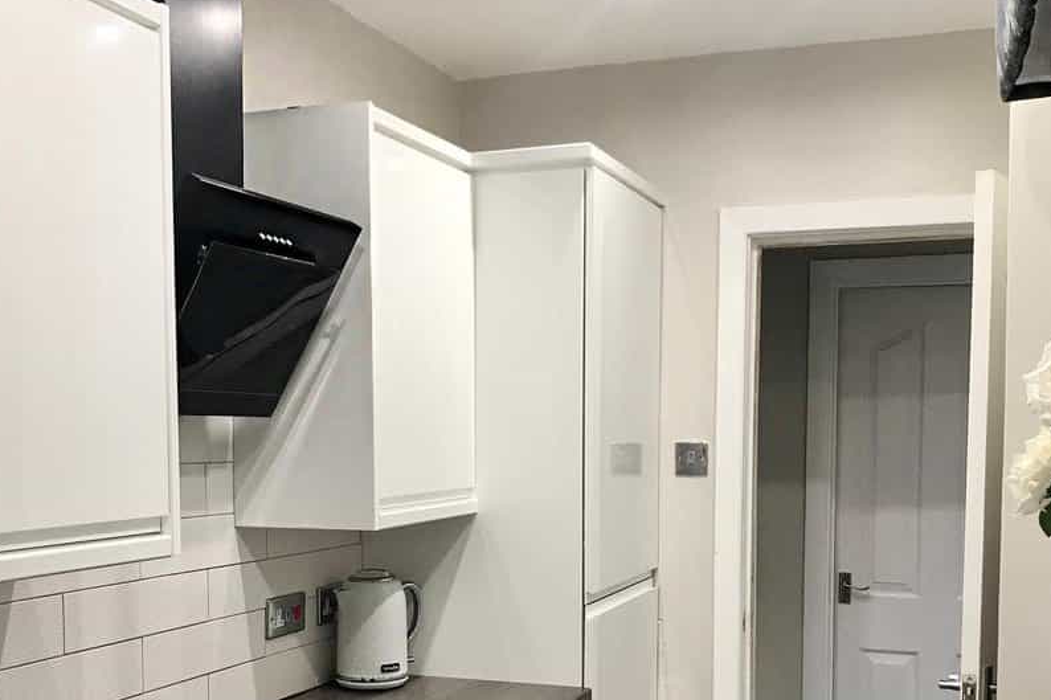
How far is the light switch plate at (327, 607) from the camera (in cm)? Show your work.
Opposite edges: (329, 584), (329, 625)
Actual size ≈ 9.8 cm
Size in the image = 625 - 584 = 41 px
Focal length ≈ 1250 px
Distance = focal length · actual size / size in the image = 1250 · 9.8 / 41 = 298.8 cm
